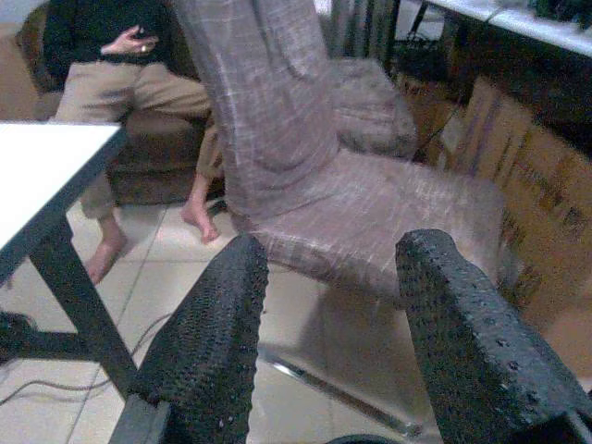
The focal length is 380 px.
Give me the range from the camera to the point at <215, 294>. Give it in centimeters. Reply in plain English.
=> Along the camera's viewing axis, the point at <215, 294> is 7.2cm out.
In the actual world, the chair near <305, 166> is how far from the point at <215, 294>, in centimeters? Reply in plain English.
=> Taking depth into account, the chair near <305, 166> and the point at <215, 294> are 71.4cm apart.
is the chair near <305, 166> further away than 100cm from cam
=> no
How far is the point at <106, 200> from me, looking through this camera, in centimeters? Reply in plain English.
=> Relative to the camera, the point at <106, 200> sits at a depth of 105.7cm.
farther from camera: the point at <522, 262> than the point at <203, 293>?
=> yes
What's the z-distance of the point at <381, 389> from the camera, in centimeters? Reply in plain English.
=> From the viewpoint of this photo, the point at <381, 389> is 86.0cm away.
